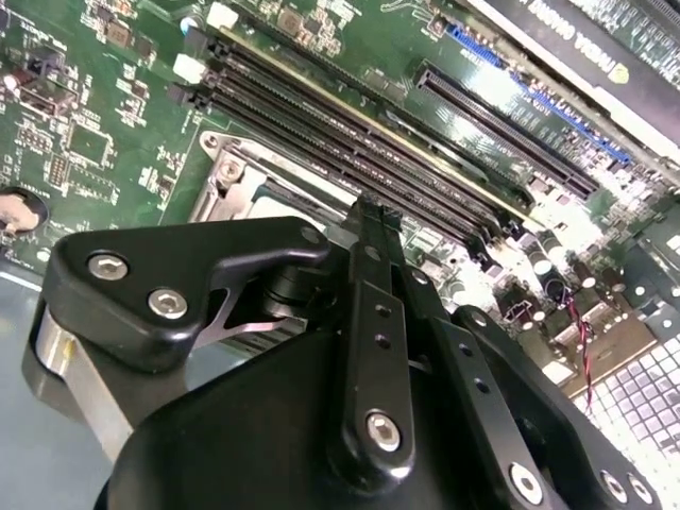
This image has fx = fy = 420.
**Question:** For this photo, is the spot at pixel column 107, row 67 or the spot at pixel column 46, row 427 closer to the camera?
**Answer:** The spot at pixel column 107, row 67

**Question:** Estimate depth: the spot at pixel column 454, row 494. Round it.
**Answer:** 7 cm

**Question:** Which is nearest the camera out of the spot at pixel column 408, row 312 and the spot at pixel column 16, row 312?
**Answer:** The spot at pixel column 408, row 312

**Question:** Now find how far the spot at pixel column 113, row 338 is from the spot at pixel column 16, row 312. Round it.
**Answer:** 18 cm

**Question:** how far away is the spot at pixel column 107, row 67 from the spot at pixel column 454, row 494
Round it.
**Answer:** 18 cm

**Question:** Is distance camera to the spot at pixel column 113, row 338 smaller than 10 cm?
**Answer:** Yes

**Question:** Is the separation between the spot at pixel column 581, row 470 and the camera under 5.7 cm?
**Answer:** No

